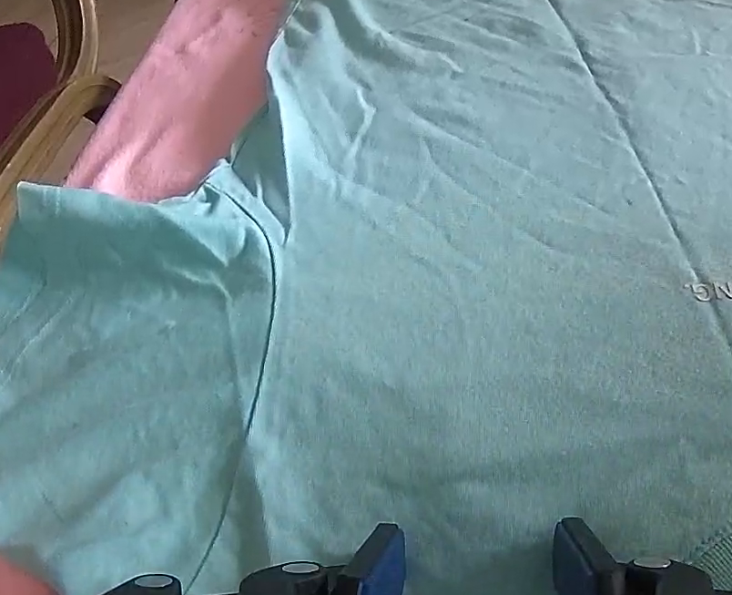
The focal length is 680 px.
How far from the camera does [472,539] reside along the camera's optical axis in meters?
0.156

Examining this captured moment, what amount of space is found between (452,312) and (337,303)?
0.036 metres

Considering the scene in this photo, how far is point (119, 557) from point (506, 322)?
129 millimetres

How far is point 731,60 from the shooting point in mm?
273

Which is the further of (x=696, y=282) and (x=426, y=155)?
(x=426, y=155)

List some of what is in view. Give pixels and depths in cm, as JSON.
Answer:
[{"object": "t-shirt", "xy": [520, 246], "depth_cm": 21.5}]

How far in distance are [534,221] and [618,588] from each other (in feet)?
0.489

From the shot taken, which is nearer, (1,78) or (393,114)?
(393,114)

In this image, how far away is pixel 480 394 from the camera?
7.16 inches

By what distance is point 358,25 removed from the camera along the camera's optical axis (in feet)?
1.098

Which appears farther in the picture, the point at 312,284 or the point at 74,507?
the point at 312,284

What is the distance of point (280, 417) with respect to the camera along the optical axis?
18.8 centimetres

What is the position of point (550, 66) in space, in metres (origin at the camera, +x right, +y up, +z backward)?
(0.080, 0.106, -0.287)

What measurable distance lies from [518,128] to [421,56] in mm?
78

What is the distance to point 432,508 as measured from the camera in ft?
0.536

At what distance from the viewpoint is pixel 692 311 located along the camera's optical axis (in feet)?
0.609

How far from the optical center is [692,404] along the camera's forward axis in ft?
0.543

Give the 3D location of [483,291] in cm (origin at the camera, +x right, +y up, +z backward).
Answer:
(3.6, 0.2, -20.6)
